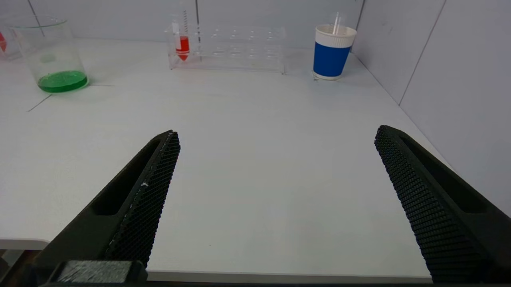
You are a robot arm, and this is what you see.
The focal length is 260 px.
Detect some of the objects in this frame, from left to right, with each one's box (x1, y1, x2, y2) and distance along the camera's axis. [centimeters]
clear beaker: [6, 15, 88, 93], 38.2 cm
clear test tube rack: [165, 22, 286, 74], 67.7 cm
blue paper cup: [313, 25, 357, 80], 48.1 cm

